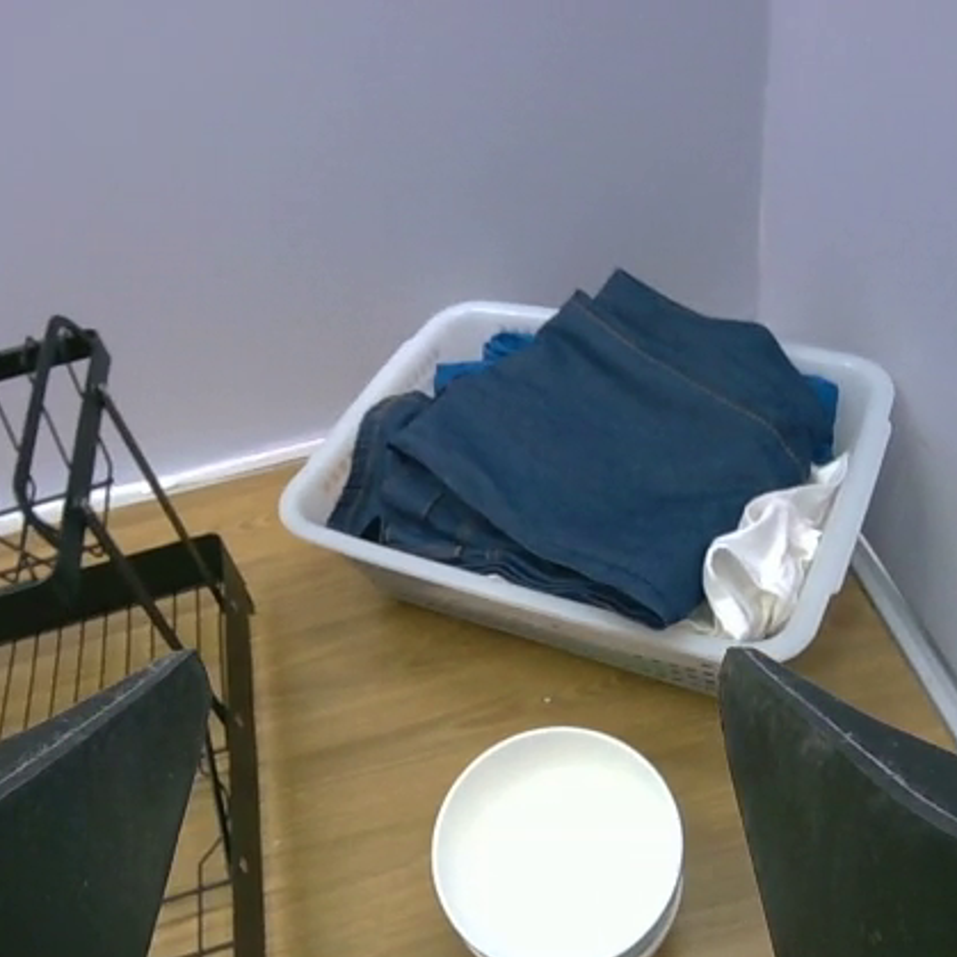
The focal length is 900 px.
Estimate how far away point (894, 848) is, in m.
0.083
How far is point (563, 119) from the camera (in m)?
0.652
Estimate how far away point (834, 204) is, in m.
0.604
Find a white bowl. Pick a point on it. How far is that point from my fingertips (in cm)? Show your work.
Where the fingertips would meet: at (458, 671), depth ~ 14.9 cm
White bowl: at (558, 834), depth ~ 42.4 cm
Forward = object depth - fingertip depth = 42.4 - 14.9 = 27.5 cm
Right of the fingertips ~ 3.6 cm
Down from the fingertips ~ 11.4 cm
Distance = sqrt(forward**2 + right**2 + down**2) = sqrt(27.5**2 + 3.6**2 + 11.4**2) = 30.0 cm
